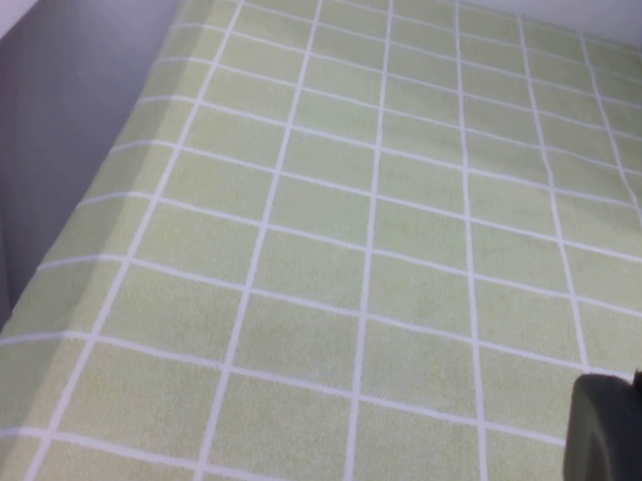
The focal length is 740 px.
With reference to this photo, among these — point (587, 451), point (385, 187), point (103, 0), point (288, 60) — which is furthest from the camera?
point (103, 0)

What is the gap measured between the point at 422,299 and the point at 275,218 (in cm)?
7.2

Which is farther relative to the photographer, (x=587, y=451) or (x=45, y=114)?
(x=45, y=114)

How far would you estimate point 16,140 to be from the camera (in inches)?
25.71

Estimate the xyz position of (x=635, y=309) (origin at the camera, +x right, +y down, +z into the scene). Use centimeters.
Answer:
(14.2, 3.1, 33.4)

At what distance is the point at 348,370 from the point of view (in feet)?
0.898

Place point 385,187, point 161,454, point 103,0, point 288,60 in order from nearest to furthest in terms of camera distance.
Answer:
point 161,454 < point 385,187 < point 288,60 < point 103,0

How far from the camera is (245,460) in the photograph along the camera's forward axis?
239mm

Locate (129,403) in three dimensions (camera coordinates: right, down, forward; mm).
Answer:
(-62, 53, 244)

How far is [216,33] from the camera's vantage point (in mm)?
427

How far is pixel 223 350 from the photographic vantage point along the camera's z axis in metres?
0.267

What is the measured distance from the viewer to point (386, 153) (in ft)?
1.245

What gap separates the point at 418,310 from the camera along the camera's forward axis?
0.996 feet

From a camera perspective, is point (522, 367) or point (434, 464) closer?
point (434, 464)

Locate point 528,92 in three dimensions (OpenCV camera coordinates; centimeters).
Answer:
(12.9, -9.2, 46.1)

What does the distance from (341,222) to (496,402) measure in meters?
0.105

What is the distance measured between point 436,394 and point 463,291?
58 millimetres

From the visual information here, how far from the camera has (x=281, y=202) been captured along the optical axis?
0.333m

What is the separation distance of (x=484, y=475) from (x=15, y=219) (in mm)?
586

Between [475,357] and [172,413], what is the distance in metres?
0.119

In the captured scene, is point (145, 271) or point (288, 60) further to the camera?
point (288, 60)

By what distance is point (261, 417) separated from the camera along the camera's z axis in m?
0.251

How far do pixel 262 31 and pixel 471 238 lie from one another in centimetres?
18.7
